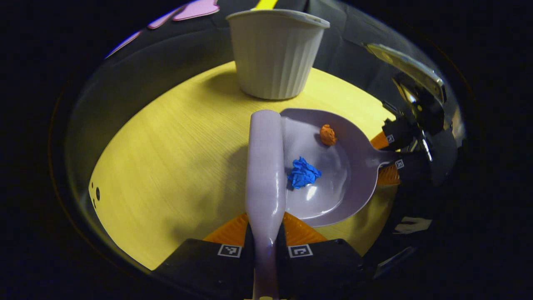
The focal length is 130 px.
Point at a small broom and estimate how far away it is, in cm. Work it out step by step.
Pixel: (265, 166)
Opposite edges: (245, 205), (285, 205)
Span in pixels = 285 - 245 = 40 px
Physical span: about 3.4 cm
Distance = focal length * physical span / span in pixels = 130 * 3.4 / 40 = 11.1 cm
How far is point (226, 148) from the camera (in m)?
0.239
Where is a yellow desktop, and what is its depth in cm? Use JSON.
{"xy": [175, 166], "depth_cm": 21.3}
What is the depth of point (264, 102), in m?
0.304
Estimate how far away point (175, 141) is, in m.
0.242
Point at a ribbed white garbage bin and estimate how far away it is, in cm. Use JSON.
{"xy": [274, 54], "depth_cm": 17.7}
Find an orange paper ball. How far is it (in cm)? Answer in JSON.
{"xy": [327, 134], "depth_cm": 21.3}
